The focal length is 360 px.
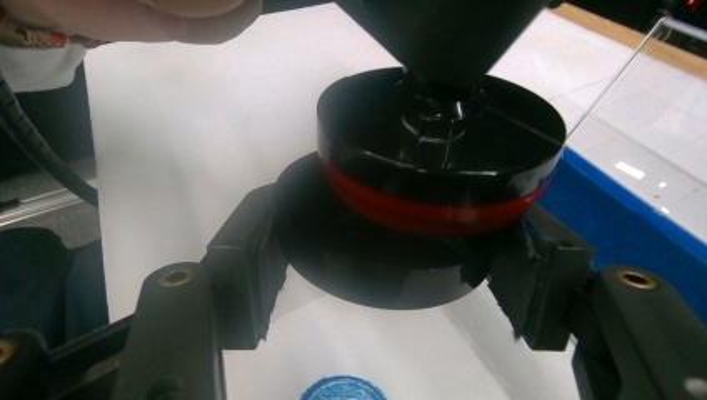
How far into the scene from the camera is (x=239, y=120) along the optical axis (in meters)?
0.277

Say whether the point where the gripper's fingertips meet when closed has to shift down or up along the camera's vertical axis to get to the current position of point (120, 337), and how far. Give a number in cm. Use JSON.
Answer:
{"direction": "down", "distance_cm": 1.7}

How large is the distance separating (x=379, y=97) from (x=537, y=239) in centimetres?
4.4

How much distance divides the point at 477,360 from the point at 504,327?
0.022m

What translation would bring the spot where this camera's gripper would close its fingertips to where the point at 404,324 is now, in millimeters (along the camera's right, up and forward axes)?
(16, -53, 60)

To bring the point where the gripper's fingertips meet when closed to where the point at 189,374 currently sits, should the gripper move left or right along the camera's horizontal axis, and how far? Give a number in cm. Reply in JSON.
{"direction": "left", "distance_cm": 3.0}

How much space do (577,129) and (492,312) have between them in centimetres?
18.3

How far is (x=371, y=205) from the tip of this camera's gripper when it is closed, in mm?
42

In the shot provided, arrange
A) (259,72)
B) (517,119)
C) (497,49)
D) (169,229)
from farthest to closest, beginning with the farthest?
(259,72)
(169,229)
(517,119)
(497,49)

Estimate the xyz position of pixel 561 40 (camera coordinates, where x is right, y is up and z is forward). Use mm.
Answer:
(221, 169, 382)

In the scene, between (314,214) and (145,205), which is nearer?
(314,214)

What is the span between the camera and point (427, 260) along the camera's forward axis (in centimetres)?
7.1

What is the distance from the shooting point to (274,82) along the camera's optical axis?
31.4 centimetres

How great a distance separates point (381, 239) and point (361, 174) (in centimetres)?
1.4

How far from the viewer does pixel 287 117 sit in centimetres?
28.1

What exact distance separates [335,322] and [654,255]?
0.164 metres

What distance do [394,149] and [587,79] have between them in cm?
35.0

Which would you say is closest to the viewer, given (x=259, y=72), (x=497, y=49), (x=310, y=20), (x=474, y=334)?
(x=497, y=49)

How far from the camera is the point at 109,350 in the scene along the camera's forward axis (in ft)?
0.198

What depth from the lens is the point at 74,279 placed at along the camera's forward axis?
0.250 m

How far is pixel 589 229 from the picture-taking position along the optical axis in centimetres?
19.4

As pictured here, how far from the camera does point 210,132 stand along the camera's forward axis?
26.7cm

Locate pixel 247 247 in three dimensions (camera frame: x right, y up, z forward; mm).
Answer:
(-20, -9, 69)

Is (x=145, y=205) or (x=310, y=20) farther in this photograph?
(x=310, y=20)

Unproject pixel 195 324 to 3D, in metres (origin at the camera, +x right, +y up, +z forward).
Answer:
(-0.024, -0.019, 0.055)

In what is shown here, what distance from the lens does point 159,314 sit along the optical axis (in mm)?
58

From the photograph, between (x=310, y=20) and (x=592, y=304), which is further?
(x=310, y=20)
